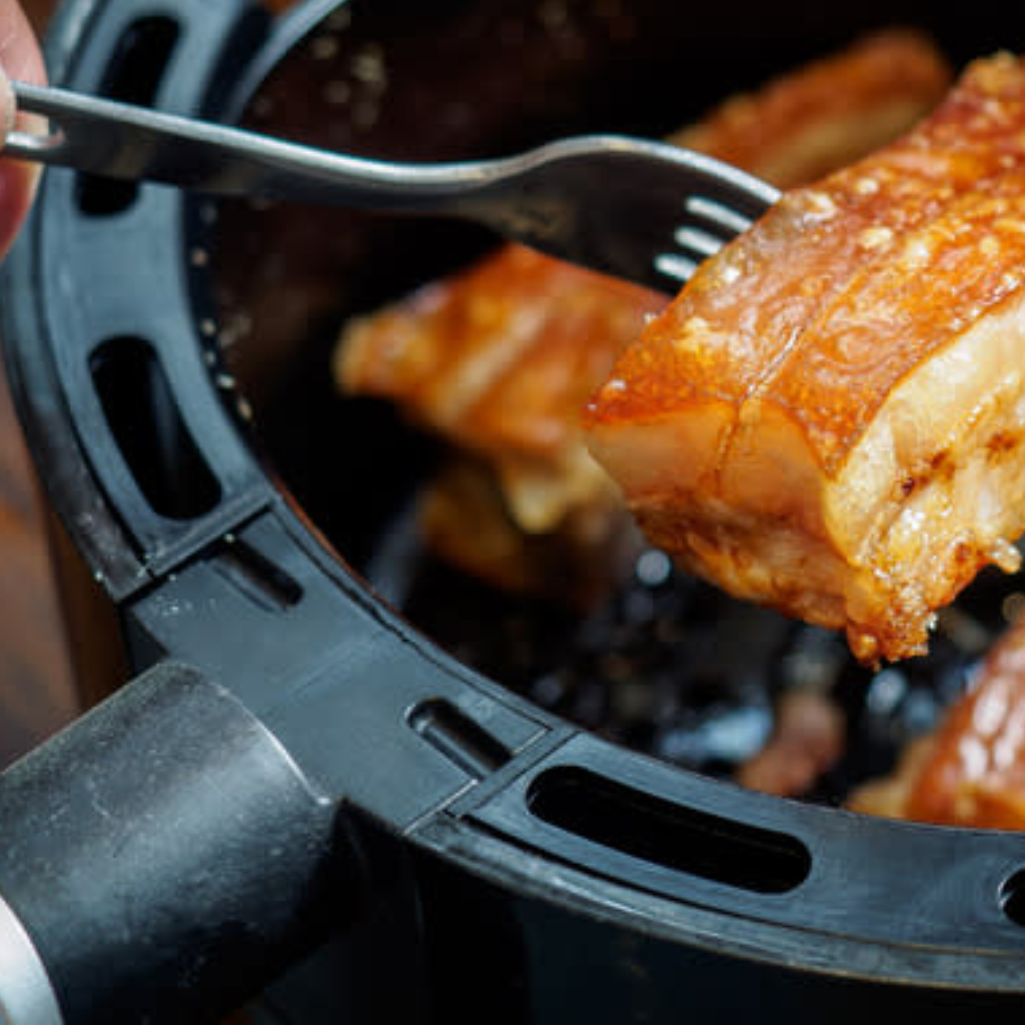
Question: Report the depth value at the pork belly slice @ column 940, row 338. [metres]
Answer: 0.327 m

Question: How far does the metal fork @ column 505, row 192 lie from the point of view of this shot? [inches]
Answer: 13.9 in

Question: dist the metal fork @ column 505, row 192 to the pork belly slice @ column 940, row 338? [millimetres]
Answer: 58 mm

